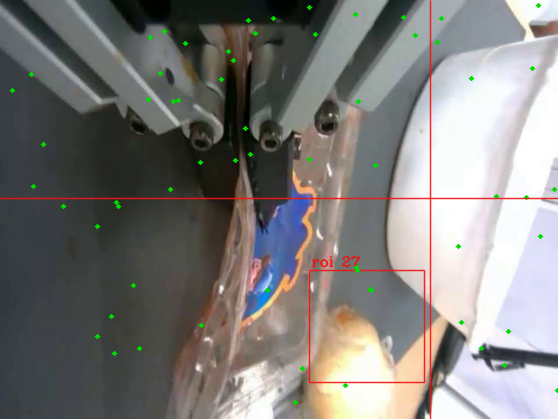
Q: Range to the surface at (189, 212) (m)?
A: 0.142 metres
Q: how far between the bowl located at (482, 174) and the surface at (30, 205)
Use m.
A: 0.262 metres
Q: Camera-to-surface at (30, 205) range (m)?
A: 0.102 metres
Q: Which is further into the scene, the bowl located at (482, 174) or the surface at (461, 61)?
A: The surface at (461, 61)
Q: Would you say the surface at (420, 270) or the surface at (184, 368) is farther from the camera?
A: The surface at (420, 270)
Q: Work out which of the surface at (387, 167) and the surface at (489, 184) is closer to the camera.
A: The surface at (489, 184)
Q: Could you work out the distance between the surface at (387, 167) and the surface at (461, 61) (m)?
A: 0.101 metres
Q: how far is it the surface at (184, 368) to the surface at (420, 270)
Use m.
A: 0.220 metres
